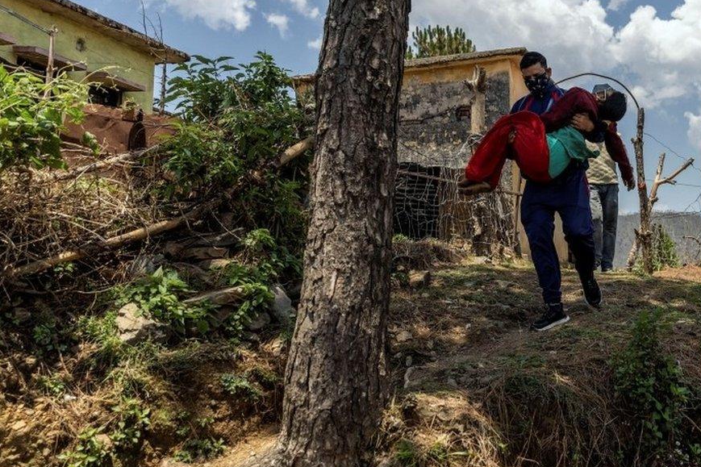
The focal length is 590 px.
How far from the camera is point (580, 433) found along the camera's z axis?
2965mm

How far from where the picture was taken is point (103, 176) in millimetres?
4104

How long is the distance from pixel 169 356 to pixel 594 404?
2310 mm

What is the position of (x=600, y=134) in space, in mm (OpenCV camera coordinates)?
(1747, -694, 4103)

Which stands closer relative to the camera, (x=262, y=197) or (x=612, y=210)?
(x=262, y=197)

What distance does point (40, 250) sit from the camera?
11.8 ft

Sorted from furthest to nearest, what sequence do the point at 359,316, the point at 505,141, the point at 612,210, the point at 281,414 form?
1. the point at 612,210
2. the point at 505,141
3. the point at 281,414
4. the point at 359,316

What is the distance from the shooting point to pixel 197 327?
3.56 meters

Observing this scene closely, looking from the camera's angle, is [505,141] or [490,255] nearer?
[505,141]

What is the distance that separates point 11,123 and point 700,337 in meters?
4.27

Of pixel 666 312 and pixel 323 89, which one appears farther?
pixel 666 312

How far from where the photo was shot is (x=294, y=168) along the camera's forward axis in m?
4.62

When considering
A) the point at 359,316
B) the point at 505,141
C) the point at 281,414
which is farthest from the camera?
the point at 505,141

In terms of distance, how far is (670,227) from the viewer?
11277mm

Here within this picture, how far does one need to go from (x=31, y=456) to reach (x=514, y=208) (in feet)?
21.2

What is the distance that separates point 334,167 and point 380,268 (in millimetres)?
544

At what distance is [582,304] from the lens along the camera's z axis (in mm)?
4598

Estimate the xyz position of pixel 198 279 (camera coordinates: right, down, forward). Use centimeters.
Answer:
(-99, 30, 388)

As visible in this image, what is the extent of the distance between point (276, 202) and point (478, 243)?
3637mm

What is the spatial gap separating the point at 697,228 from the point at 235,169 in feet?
30.8

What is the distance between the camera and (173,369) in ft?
10.9

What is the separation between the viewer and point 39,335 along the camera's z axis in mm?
3278

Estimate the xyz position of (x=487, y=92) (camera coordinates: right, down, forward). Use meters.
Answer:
(2.26, -2.32, 9.71)
